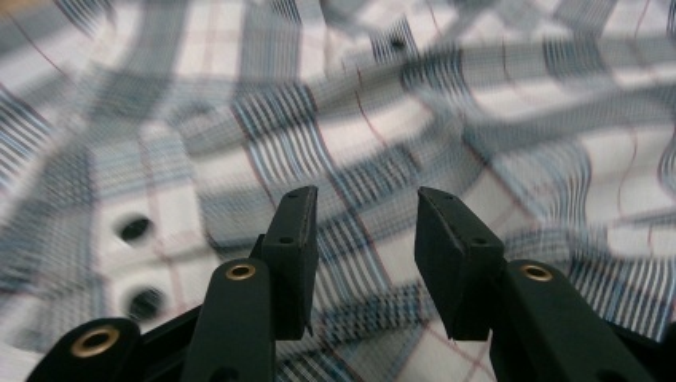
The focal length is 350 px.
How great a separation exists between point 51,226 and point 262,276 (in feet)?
0.39

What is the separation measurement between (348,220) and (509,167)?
0.08m

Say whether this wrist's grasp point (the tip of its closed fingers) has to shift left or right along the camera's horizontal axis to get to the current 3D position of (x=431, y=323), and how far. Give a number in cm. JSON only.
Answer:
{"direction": "right", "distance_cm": 2.5}

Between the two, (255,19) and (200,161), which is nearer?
(200,161)

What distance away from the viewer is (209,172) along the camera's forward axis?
0.16 m

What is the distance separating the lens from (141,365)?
57 mm

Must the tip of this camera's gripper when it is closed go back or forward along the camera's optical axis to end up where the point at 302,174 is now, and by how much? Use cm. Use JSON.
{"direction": "forward", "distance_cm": 5.2}

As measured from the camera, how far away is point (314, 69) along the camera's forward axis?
0.19 metres

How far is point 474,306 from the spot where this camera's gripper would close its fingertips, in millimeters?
47

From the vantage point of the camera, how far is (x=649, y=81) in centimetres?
20.6

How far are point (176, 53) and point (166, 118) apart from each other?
0.05 m

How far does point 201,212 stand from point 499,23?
0.747ft

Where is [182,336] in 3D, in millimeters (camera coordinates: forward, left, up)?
(64, 29, -27)

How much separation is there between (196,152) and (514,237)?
145 millimetres

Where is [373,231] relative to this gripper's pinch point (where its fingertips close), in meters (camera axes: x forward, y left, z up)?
(0.035, -0.007, -0.011)

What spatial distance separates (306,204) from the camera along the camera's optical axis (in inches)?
3.62

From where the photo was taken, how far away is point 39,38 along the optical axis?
0.23 metres

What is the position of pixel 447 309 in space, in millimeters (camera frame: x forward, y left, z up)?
(79, -25, -27)

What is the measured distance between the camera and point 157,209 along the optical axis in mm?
143

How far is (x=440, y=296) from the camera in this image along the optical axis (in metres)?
0.08

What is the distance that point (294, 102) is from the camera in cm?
18.7

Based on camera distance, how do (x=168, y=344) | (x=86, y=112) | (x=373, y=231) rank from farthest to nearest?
(x=86, y=112), (x=373, y=231), (x=168, y=344)

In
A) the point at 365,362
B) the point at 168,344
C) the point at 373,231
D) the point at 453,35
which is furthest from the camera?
the point at 453,35

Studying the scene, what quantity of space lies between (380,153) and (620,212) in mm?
109

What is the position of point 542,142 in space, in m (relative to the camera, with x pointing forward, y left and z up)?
(0.174, -0.104, 0.025)

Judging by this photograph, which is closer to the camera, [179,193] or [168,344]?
[168,344]
